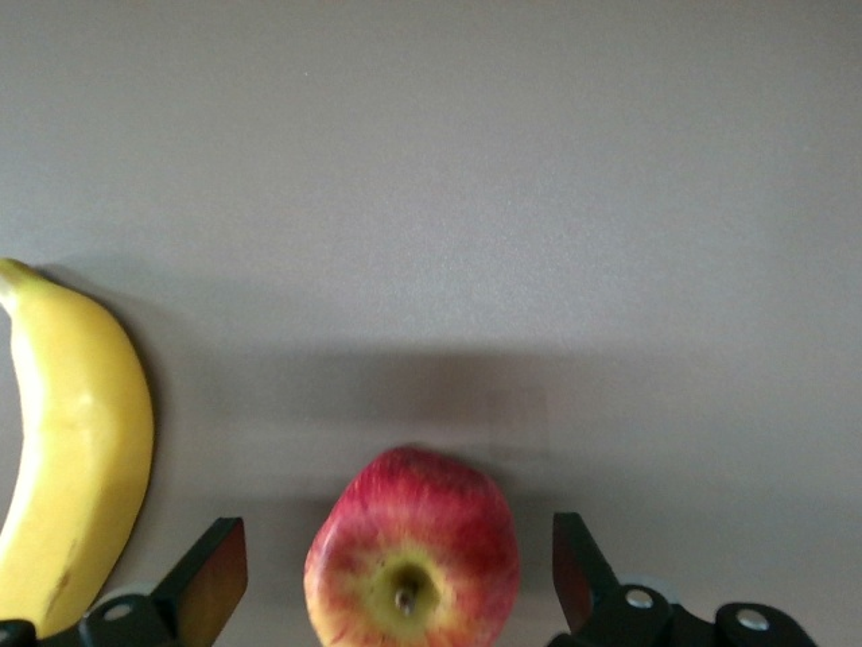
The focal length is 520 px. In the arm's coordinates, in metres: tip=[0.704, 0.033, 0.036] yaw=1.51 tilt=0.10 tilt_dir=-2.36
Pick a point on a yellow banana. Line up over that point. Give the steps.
Yellow banana: pixel (73, 458)
Spot straight below the gripper: (402, 526)
Error right in the picture ≈ -0.120 m
Error up in the picture ≈ 0.017 m
Picture right, in the arm's axes = (cos(yaw), sin(yaw)) = (cos(1.51), sin(1.51)) = (0.061, 0.998)
Picture up, in the arm's axes = (-sin(yaw), cos(yaw)) = (-0.998, 0.061)
Move = error right · picture right + error up · picture up = -0.120 · (0.061, 0.998) + 0.017 · (-0.998, 0.061) = (-0.024, -0.119) m
Target = tip + move = (0.704, 0.033) + (-0.024, -0.119) = (0.680, -0.086) m
Length of the move = √((-0.024)² + (-0.119)²) = 0.121 m
Lined up before the move (within 0.02 m)? 0.121 ≥ 0.02, so no
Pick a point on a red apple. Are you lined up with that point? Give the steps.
Red apple: pixel (411, 568)
Spot straight below the gripper: (402, 526)
Error right in the picture ≈ 0.004 m
Error up in the picture ≈ -0.011 m
Picture right, in the arm's axes = (cos(yaw), sin(yaw)) = (cos(1.51), sin(1.51)) = (0.061, 0.998)
Picture up, in the arm's axes = (-sin(yaw), cos(yaw)) = (-0.998, 0.061)
Move = error right · picture right + error up · picture up = 0.004 · (0.061, 0.998) + (-0.011) · (-0.998, 0.061) = (0.011, 0.003) m
Target = tip + move = (0.704, 0.033) + (0.011, 0.003) = (0.715, 0.036) m
Length of the move = √(0.011² + 0.003²) = 0.011 m
Lined up (within 0.02 m)? 0.011 < 0.02, so yes
